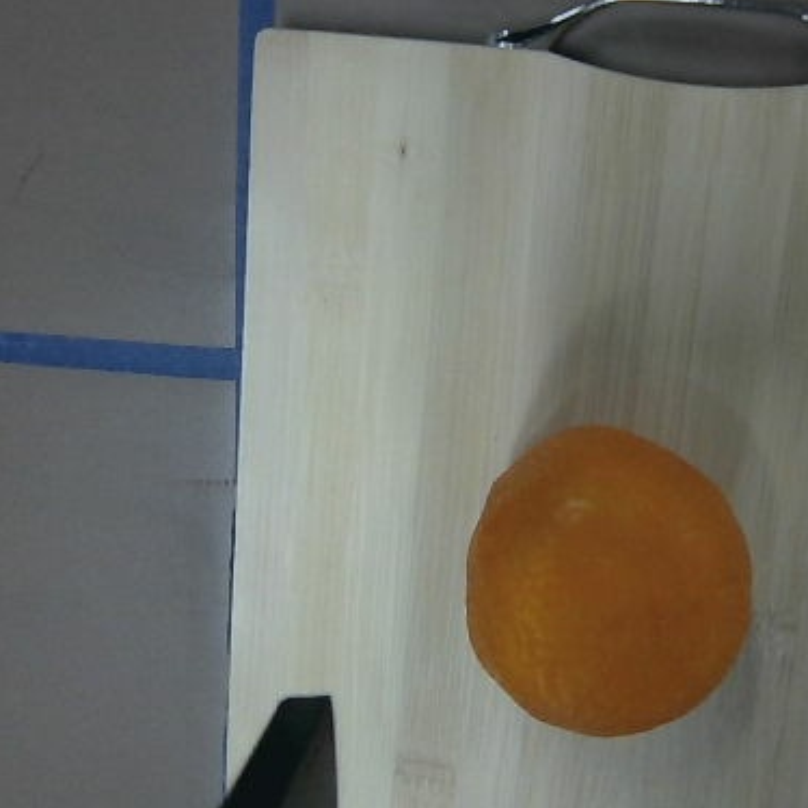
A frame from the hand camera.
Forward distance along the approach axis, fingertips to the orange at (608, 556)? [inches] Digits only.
2.6

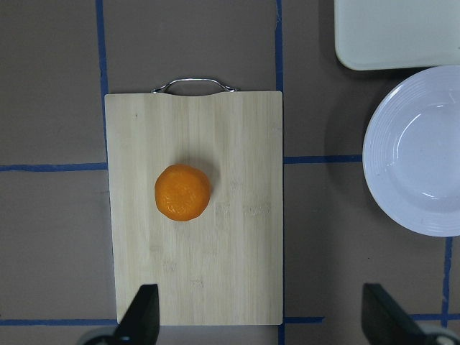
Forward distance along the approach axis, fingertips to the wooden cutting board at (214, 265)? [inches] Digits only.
11.9

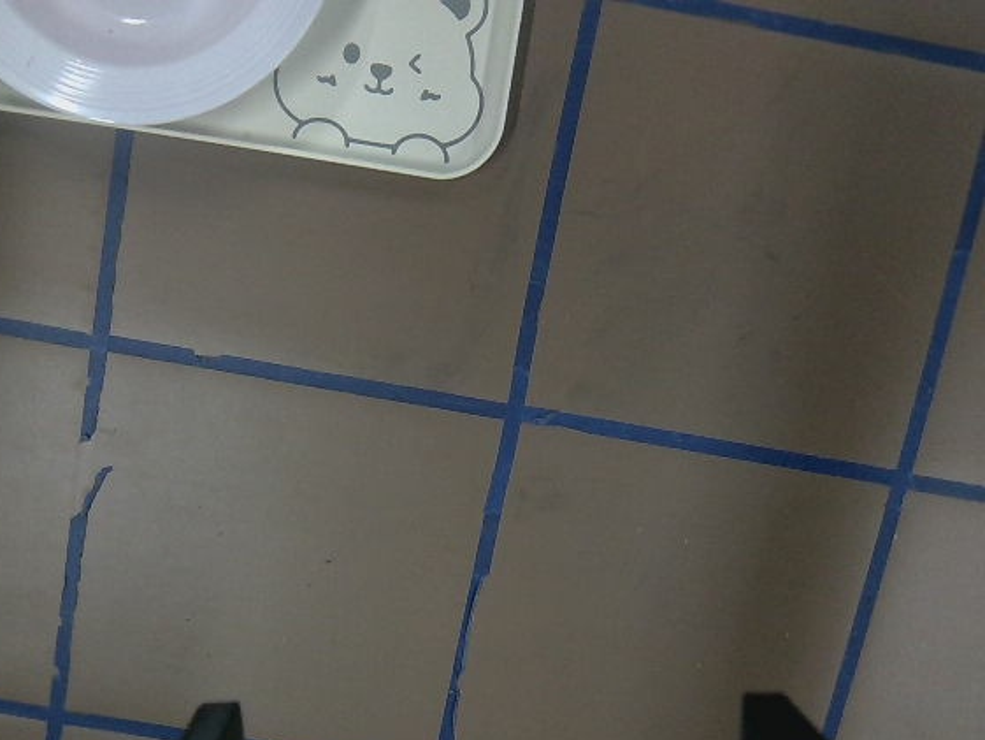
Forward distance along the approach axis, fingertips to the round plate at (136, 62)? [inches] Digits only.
12.1

